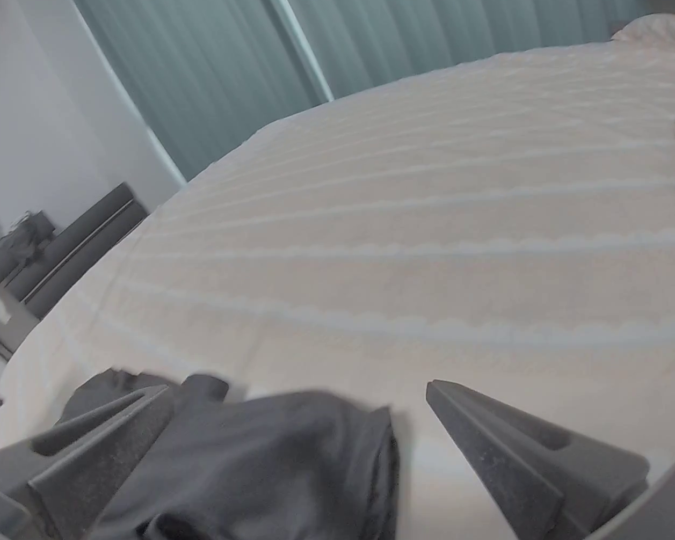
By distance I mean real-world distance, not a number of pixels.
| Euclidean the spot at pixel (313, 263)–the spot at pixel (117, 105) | 2.488 m |
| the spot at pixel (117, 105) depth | 1.549 m |
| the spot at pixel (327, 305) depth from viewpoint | 0.227 m |
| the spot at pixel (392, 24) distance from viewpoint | 0.993 m |
